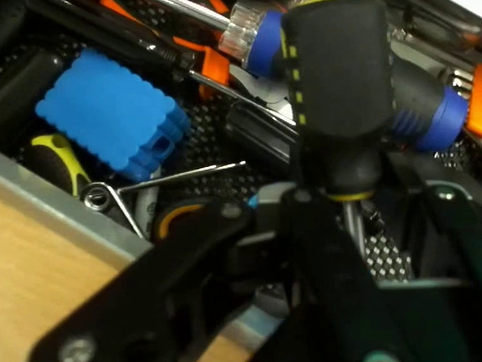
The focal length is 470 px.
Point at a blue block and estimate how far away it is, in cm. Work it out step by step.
Location: (109, 113)
Edge pixels: (61, 74), (169, 154)
Apparent size = √((169 - 61)² + (154 - 74)²) = 134 px
True size ≈ 8.4 cm
Distance from the camera = focal length × true size / apparent size = 470 × 8.4 / 134 = 29.5 cm
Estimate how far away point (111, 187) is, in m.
0.295
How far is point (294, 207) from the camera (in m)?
0.115
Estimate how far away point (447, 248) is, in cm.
10.4
